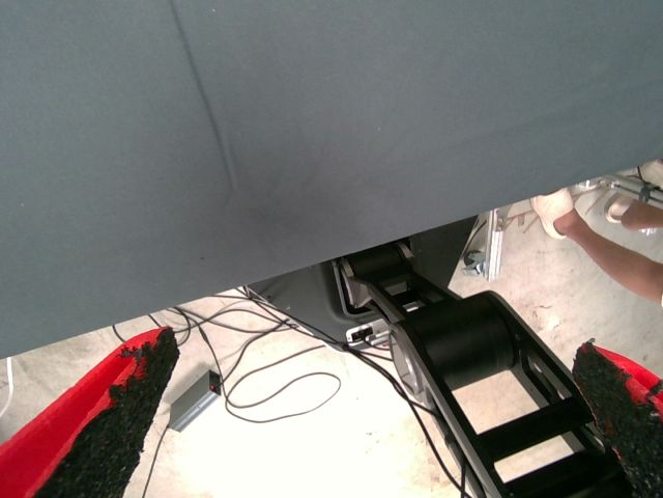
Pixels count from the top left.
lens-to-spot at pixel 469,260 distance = 136.5 cm.
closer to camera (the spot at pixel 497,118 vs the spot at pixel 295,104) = The spot at pixel 295,104.
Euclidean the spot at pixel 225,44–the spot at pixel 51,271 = 16.7 cm.
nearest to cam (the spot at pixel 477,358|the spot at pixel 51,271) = The spot at pixel 51,271.
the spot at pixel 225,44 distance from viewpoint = 21.2 cm.
